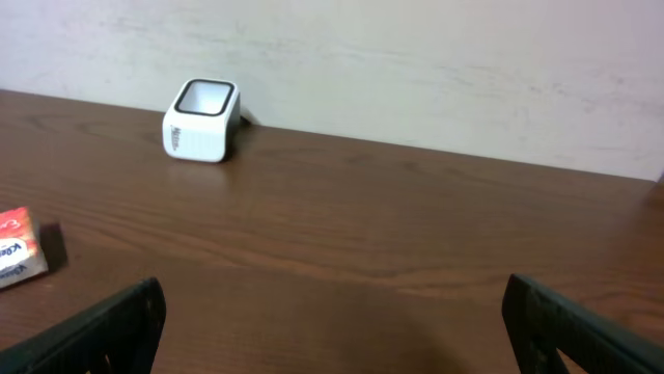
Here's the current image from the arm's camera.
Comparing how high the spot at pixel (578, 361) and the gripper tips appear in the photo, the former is lower.
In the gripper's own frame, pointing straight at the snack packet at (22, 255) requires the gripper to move down.
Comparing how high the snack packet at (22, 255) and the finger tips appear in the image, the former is higher.
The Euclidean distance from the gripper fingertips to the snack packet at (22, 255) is 299mm.
